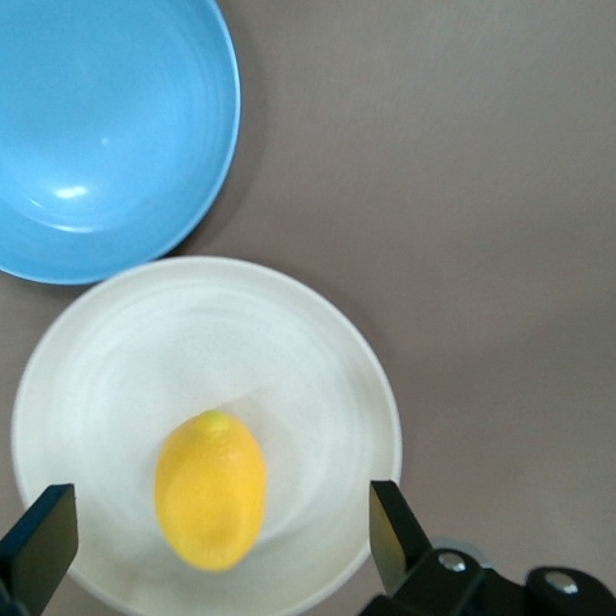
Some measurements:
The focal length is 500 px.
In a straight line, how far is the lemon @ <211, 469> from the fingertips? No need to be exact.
I'd put it at 10 cm.
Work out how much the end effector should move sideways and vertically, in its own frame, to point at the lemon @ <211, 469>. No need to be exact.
You'd move 1 cm left and 3 cm down.
